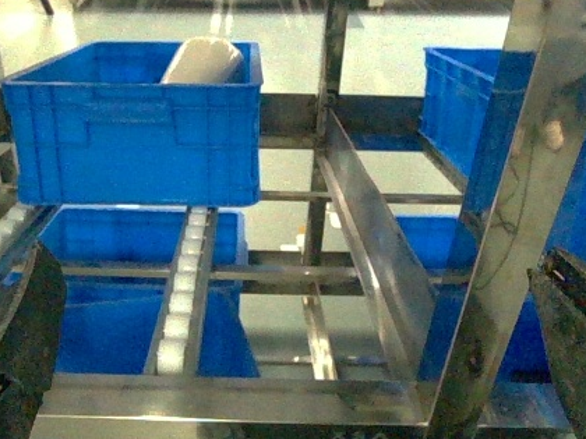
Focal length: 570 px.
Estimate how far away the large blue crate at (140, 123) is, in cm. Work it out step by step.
Actual size: about 30.6 cm
Endpoints: (12, 122), (258, 124)
Size in pixels = sqrt((258 - 12)^2 + (124 - 122)^2) = 246 px
Distance = focal length * actual size / size in pixels = 570 * 30.6 / 246 = 70.9 cm
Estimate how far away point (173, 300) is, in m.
0.556
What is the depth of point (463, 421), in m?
0.413
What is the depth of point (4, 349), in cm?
8.1
